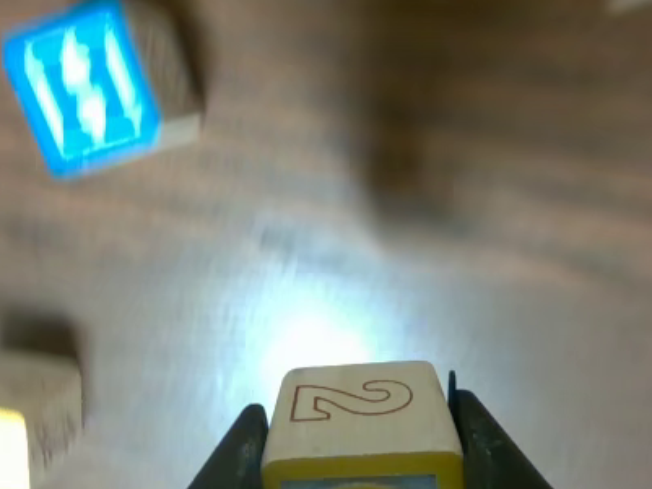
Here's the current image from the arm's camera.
Question: What distance separates the spot at pixel <83, 46> from the camera? Measure in cm.
Answer: about 12 cm

Question: Depth of the spot at pixel <651, 122> from the viewer? Measure in cm.
Answer: about 14 cm

Question: The spot at pixel <91, 432> — depth? Measure in cm.
Answer: about 19 cm

Question: Where along the depth axis is the spot at pixel <639, 337>, counting from the camera? Measure in cm.
Answer: about 15 cm

Question: Depth of the spot at pixel <571, 366> from the viewer? Measure in cm.
Answer: about 16 cm

Question: Let me know the depth of the spot at pixel <592, 246>. Measure in cm.
Answer: about 15 cm

Question: Along the viewing direction, how far away is the spot at pixel <617, 366>? Measure in cm.
Answer: about 16 cm

